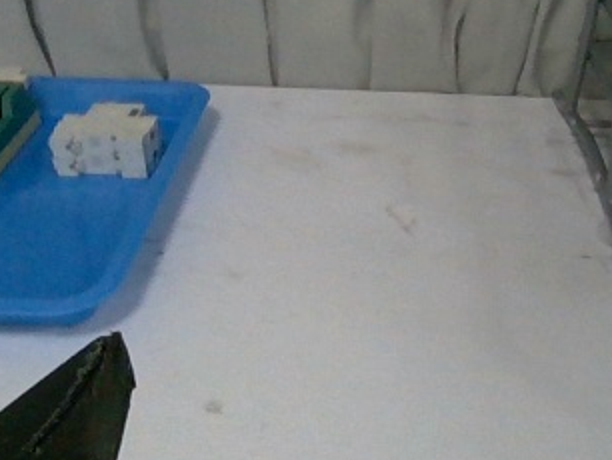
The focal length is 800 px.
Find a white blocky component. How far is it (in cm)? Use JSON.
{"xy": [113, 139], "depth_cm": 62.7}
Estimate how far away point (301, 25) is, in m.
0.757
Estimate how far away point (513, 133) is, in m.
0.736
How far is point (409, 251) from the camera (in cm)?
57.0
